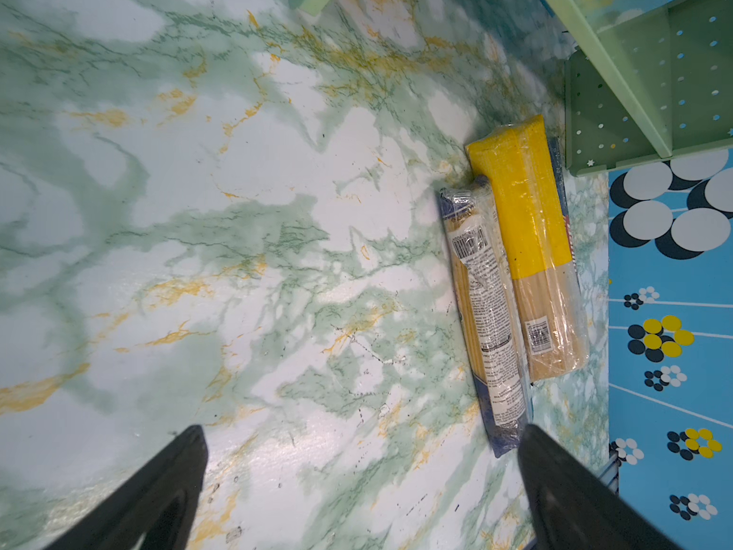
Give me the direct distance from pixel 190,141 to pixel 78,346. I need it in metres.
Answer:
~0.106 metres
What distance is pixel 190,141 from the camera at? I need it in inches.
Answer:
~6.6 inches
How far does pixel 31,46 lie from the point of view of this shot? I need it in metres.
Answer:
~0.127 metres
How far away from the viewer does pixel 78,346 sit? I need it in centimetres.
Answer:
~14.1 centimetres
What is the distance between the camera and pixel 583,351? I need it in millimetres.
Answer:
~363 millimetres
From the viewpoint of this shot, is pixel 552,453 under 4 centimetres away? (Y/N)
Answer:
N
